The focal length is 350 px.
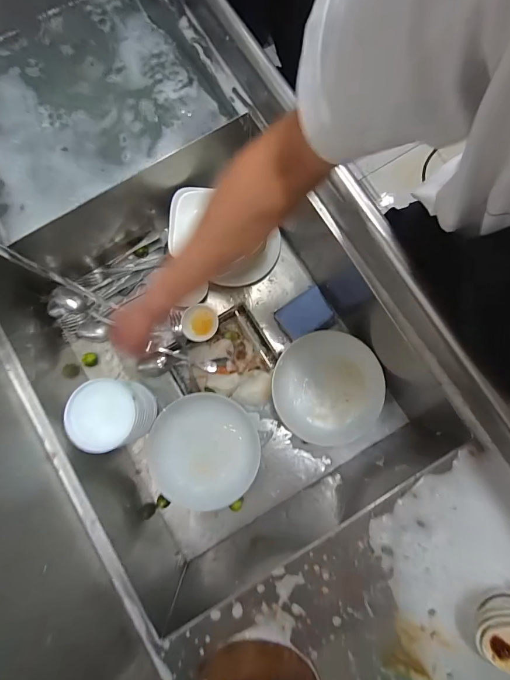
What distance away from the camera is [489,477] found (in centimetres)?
49.0

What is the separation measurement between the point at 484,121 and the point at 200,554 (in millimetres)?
741

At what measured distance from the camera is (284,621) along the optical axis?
456mm

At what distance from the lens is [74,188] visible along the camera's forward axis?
0.579 metres

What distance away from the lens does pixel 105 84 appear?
0.622 meters

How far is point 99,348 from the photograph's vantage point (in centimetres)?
69.9

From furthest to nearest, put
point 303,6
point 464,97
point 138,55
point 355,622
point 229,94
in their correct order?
point 303,6, point 138,55, point 229,94, point 355,622, point 464,97

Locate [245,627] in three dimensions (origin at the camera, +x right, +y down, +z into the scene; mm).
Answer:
(-13, 371, 459)

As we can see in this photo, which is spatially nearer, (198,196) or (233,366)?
(198,196)

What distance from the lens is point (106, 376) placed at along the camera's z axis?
0.693 metres

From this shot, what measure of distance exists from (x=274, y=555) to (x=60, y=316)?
60.6 cm

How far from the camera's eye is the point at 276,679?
0.400 metres

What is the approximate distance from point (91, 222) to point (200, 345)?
328 mm

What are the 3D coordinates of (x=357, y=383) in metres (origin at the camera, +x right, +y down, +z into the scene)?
(0.193, 0.082, 0.672)

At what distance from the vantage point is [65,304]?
0.680 metres

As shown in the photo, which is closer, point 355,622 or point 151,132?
point 355,622

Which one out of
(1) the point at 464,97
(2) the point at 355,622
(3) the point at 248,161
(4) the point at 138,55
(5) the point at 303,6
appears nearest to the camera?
(1) the point at 464,97

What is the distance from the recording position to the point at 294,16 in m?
1.246

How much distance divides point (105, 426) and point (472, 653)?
0.572 m

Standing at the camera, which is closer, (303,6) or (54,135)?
(54,135)

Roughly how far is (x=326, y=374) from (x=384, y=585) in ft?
1.064

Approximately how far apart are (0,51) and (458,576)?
1161mm

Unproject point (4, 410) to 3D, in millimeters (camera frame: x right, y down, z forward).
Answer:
(-368, 103, 496)
